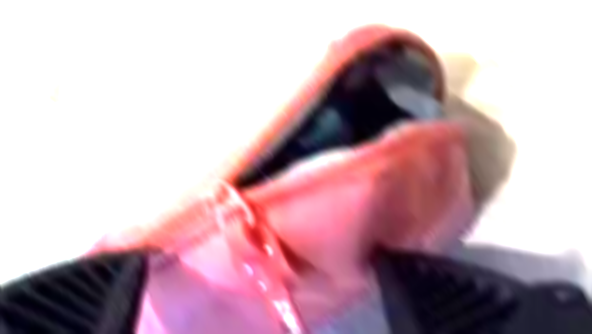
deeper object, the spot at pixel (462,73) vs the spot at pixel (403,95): The spot at pixel (462,73).
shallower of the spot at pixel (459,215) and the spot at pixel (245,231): The spot at pixel (245,231).
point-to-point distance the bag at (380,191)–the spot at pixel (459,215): 43 mm.
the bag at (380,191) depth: 198 mm.
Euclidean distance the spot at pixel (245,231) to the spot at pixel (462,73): 112 mm.
